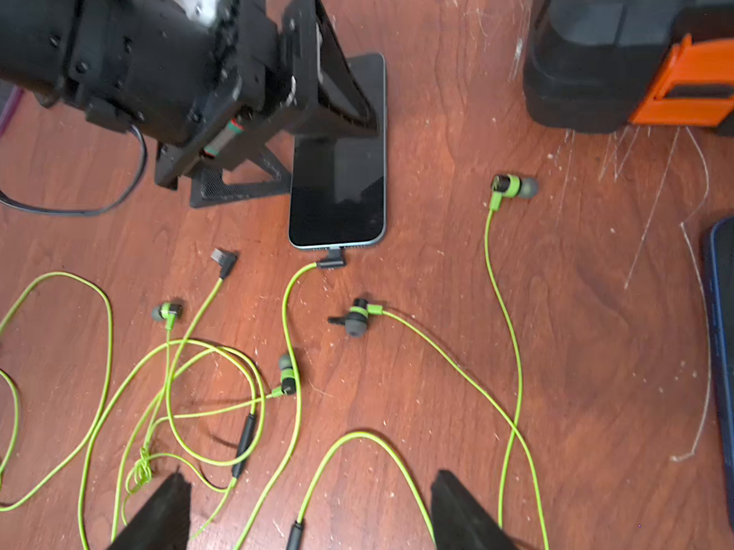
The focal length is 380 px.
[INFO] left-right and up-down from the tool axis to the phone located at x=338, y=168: 0.7 inches right and 1.4 inches up
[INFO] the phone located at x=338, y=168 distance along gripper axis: 8.4 inches
